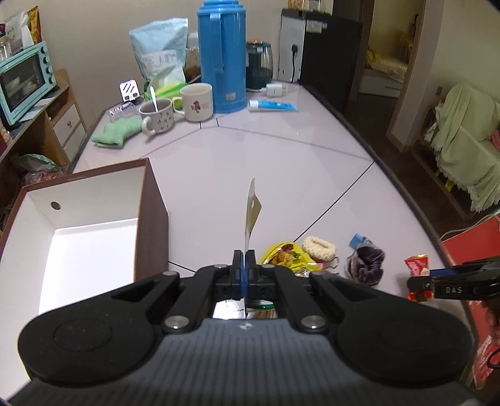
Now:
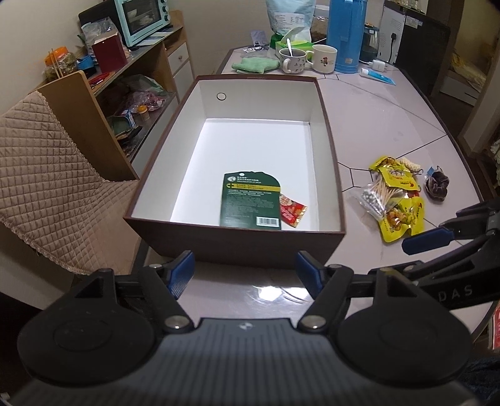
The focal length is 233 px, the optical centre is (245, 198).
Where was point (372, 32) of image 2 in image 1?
[261, 50]
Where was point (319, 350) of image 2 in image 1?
on the gripper
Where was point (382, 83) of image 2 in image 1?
[279, 113]
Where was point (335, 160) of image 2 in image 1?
hidden
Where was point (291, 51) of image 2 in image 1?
[156, 102]
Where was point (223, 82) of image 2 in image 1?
[51, 189]
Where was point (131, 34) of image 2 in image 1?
[12, 110]
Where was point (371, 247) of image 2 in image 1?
hidden
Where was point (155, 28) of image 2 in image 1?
[39, 95]
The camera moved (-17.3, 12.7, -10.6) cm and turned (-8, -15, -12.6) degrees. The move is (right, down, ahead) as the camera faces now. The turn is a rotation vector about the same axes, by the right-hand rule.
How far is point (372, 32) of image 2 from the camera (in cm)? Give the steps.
Match in image 1: (261, 50)
Lens distortion: too large to triangulate
Depth ≈ 60.5 cm
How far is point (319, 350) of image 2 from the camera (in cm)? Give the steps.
Match in image 1: it moves with the camera, so can't triangulate
Depth ≈ 4.7 cm
